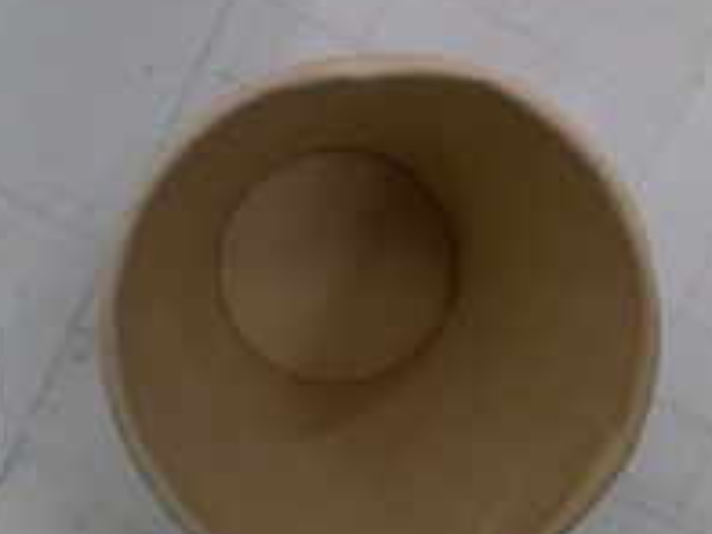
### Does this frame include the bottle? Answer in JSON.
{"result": false}

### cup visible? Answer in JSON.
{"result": true}

